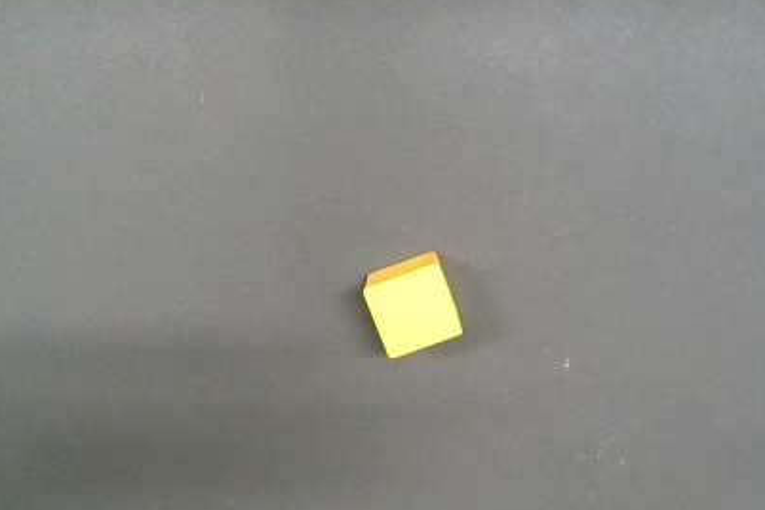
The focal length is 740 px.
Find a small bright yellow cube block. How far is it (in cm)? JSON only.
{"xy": [410, 307], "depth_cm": 46.9}
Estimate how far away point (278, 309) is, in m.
0.52
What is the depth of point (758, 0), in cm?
46.5
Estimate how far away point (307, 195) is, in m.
0.50
